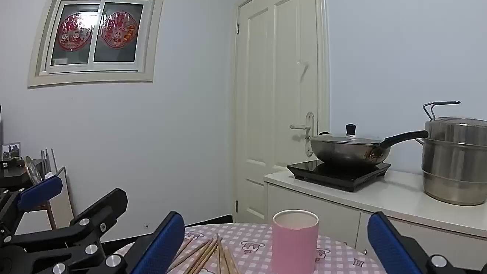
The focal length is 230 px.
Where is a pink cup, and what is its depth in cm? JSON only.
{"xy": [295, 245], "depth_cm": 34.3}
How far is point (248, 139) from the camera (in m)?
1.731
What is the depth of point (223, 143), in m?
1.890
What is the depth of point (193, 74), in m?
1.641
